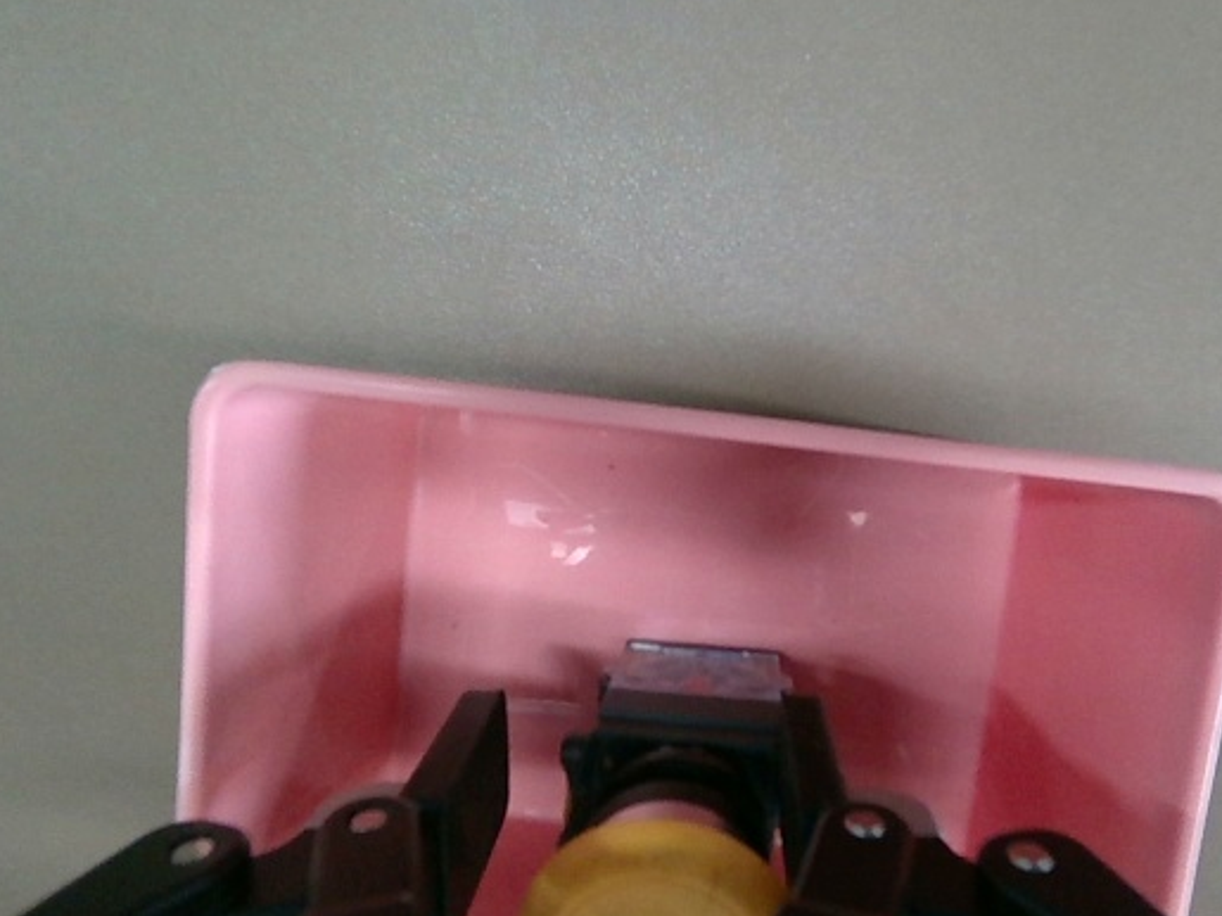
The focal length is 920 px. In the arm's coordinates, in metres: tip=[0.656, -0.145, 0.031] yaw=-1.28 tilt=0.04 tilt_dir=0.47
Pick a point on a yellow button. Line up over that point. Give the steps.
Yellow button: pixel (637, 898)
Where the gripper would land: (647, 748)
Error right in the picture ≈ 0.001 m
Error up in the picture ≈ 0.001 m
Picture right, in the arm's axes = (cos(yaw), sin(yaw)) = (cos(-1.28), sin(-1.28)) = (0.287, -0.958)
Picture up, in the arm's axes = (-sin(yaw), cos(yaw)) = (0.958, 0.287)
Move = error right * picture right + error up * picture up = 0.001 * (0.287, -0.958) + 0.001 * (0.958, 0.287) = (0.001, -0.001) m
Goal = tip + move = (0.656, -0.145) + (0.001, -0.001) = (0.657, -0.146) m
Distance to move = sqrt(0.001^2 + (-0.001)^2) = 0.001 m
Already lined up (within 0.02 m)? 0.001 < 0.02, so yes
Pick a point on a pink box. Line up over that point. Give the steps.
Pink box: pixel (1012, 622)
Where the gripper would land: (647, 748)
Error right in the picture ≈ 0.074 m
Error up in the picture ≈ 0.013 m
Picture right, in the arm's axes = (cos(yaw), sin(yaw)) = (cos(-1.28), sin(-1.28)) = (0.287, -0.958)
Picture up, in the arm's axes = (-sin(yaw), cos(yaw)) = (0.958, 0.287)
Move = error right * picture right + error up * picture up = 0.074 * (0.287, -0.958) + 0.013 * (0.958, 0.287) = (0.034, -0.067) m
Goal = tip + move = (0.656, -0.145) + (0.034, -0.067) = (0.690, -0.212) m
Distance to move = sqrt(0.034^2 + (-0.067)^2) = 0.075 m
Already lined up (within 0.02 m)? 0.075 >= 0.02, so no
